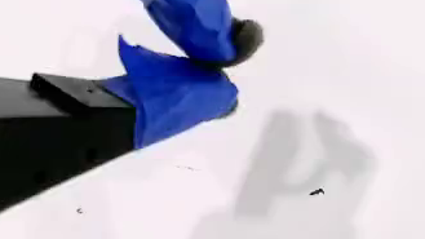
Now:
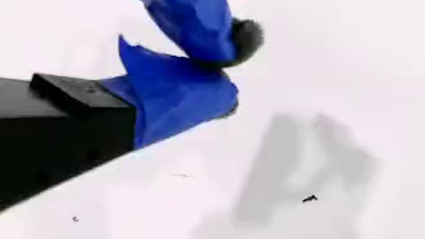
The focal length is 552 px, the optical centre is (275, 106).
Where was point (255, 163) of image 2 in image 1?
[256, 158]
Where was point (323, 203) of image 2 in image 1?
[326, 197]
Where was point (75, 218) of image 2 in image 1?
[80, 211]
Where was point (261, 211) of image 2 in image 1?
[262, 206]
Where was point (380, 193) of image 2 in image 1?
[380, 189]
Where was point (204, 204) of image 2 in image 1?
[206, 199]
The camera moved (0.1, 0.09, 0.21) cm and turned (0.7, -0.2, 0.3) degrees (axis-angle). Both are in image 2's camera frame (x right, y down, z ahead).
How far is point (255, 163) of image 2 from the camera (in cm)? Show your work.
Match in image 1: (256, 158)
Lens distortion: too large to triangulate
Estimated depth ~ 19.2 cm
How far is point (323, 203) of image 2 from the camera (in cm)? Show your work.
Match in image 1: (326, 197)
Lens distortion: too large to triangulate
Estimated depth ~ 17.2 cm
